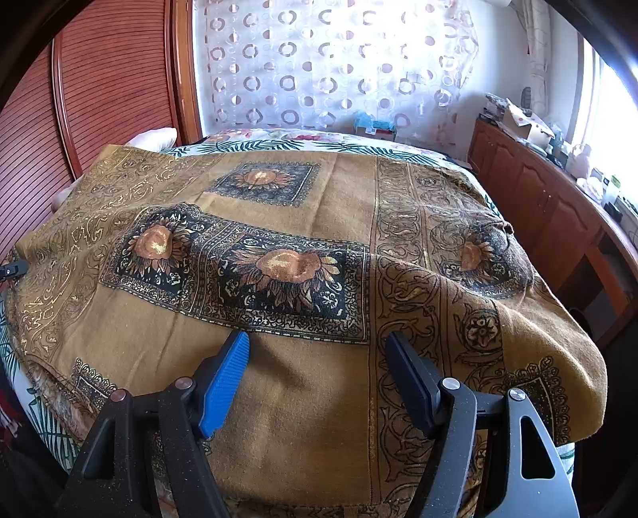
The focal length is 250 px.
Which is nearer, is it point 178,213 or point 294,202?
point 178,213

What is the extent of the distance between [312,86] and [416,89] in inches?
31.15

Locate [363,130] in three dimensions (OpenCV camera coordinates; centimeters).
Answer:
(33.9, -106.3, 165.9)

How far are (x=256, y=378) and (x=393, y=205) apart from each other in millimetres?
189

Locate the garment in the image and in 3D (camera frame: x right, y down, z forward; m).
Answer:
(303,223), at (-0.012, -0.037, 0.196)

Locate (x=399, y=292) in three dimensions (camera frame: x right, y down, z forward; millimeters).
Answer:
(43, 11, 128)

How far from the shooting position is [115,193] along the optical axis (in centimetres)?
24.0

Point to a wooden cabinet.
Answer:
(530, 191)

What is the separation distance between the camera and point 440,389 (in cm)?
7.0

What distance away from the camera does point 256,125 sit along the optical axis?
173.0 cm

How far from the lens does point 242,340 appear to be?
0.352 feet

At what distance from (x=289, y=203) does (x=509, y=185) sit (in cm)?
152.9

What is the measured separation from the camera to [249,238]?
0.170 m

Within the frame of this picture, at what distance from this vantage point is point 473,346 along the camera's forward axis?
0.342 ft

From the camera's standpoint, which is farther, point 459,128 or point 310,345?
point 459,128

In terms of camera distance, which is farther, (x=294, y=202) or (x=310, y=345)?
(x=294, y=202)

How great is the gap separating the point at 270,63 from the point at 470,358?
2.124 meters

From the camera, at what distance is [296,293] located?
13.3 cm

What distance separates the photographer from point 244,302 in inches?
5.33
